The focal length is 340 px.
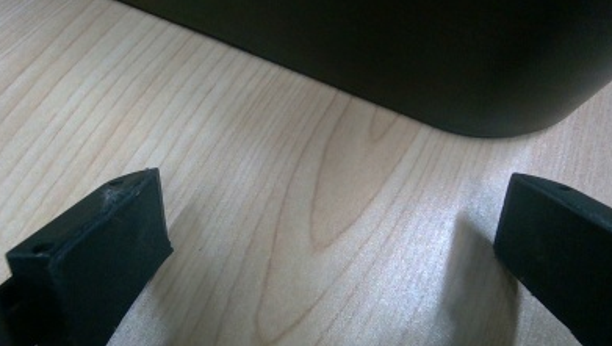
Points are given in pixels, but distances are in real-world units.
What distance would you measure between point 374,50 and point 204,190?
6.4 centimetres

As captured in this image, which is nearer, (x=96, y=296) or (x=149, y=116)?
(x=96, y=296)

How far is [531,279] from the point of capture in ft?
0.248

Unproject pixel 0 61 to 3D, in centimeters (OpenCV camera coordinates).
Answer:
(-11.1, -4.0, 12.0)

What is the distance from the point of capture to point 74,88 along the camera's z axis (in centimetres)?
11.6

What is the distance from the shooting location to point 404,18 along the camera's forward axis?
82 millimetres

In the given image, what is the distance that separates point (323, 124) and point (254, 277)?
0.172ft

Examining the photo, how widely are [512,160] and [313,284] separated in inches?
2.89

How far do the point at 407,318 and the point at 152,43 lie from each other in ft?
0.413

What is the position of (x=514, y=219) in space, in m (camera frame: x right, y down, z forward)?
(0.048, 0.011, 0.079)

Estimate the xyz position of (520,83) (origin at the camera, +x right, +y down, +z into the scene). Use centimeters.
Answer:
(5.4, -2.2, 8.6)

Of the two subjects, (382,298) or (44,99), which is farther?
(44,99)

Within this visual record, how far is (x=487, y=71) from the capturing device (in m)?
0.085

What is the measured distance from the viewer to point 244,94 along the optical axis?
11.6 centimetres

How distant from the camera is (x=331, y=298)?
0.089 m

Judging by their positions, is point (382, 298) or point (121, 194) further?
point (382, 298)

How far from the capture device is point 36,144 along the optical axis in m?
0.106

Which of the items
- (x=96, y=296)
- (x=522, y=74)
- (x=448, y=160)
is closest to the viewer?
(x=96, y=296)

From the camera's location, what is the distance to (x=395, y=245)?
0.096 metres

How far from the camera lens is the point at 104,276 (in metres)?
0.062

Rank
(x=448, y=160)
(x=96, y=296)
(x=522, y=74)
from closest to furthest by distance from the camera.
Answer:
(x=96, y=296)
(x=522, y=74)
(x=448, y=160)
